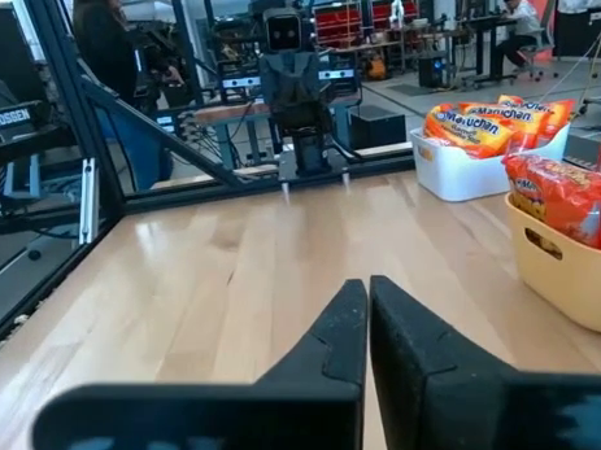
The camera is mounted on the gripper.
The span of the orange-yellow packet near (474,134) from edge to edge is 5.0 centimeters.
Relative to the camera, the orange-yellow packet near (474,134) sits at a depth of 57.1 centimeters.
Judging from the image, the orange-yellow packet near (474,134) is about 12.4 centimeters long.
